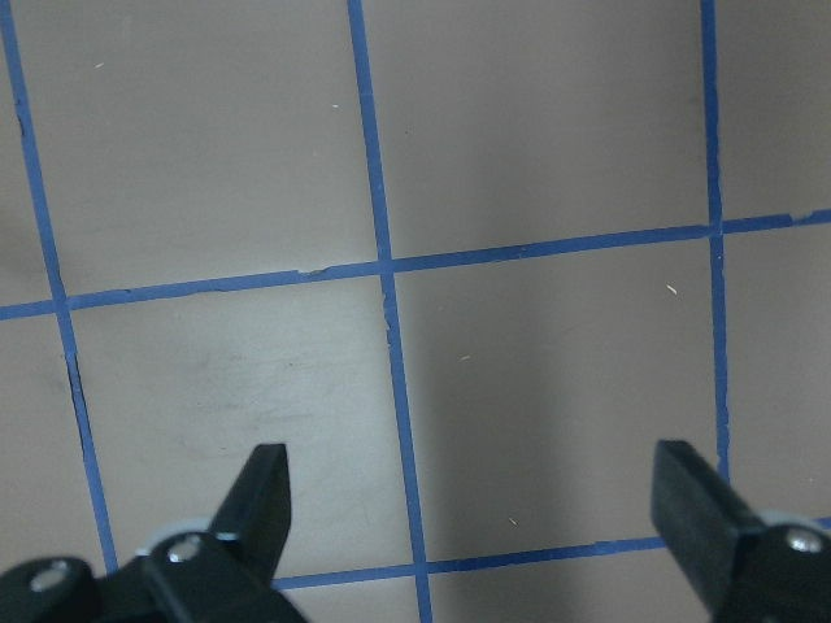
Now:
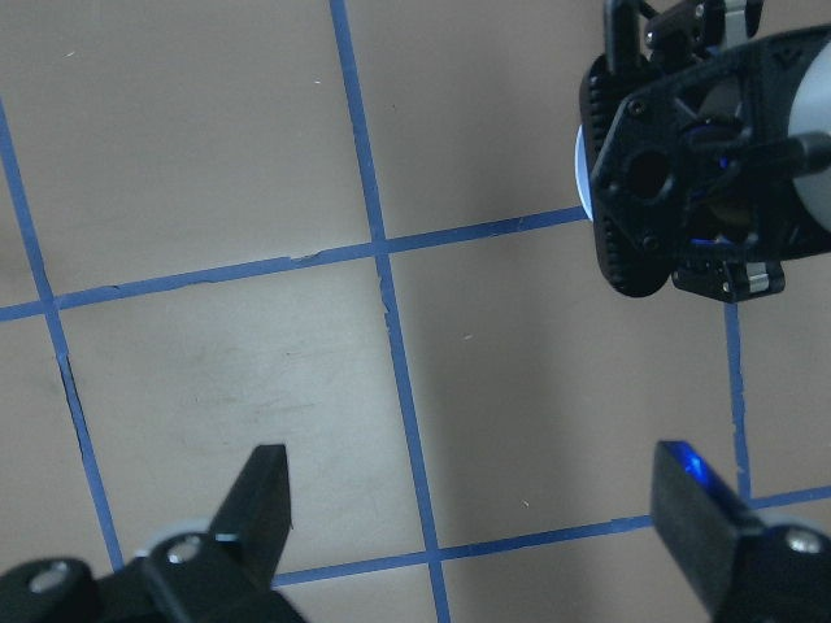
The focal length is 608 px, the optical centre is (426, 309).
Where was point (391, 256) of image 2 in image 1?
[396, 275]
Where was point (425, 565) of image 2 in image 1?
[412, 577]
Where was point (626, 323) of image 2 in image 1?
[619, 352]
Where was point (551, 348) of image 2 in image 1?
[545, 372]
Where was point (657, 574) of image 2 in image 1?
[638, 598]
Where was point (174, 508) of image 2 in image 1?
[170, 509]
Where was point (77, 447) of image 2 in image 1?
[78, 444]
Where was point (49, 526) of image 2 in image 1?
[46, 521]
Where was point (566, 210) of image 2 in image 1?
[567, 241]
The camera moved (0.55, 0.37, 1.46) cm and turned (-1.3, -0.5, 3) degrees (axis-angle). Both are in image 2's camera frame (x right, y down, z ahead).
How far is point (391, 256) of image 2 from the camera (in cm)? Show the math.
In image 1: (396, 275)
Lens distortion: small
Corrected for the turn = (396, 275) rotated by (1.3, 0.5, -3) degrees = (399, 263)
Parallax in x = 399 - 391 = 8 px, too small to triangulate
Depth ≈ 42.5 cm
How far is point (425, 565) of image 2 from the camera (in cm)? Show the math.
In image 1: (412, 577)
Lens distortion: small
Corrected for the turn = (412, 577) rotated by (1.3, 0.5, -3) degrees = (431, 561)
Parallax in x = 431 - 425 = 6 px, too small to triangulate
Depth ≈ 46.5 cm
